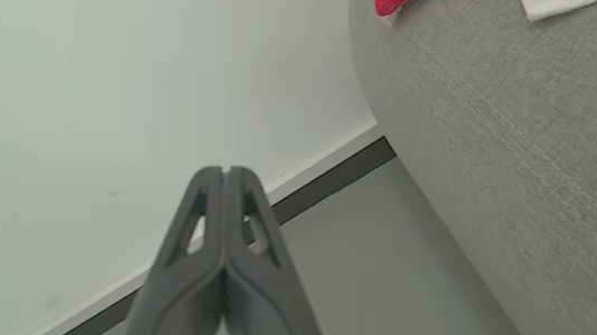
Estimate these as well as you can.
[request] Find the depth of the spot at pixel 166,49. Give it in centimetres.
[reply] 59
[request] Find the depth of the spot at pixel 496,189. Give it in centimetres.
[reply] 28
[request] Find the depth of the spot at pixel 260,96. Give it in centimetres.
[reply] 66
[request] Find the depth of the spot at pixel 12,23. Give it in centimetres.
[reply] 53
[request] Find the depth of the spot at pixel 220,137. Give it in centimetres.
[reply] 68
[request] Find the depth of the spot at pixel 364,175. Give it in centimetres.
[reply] 77
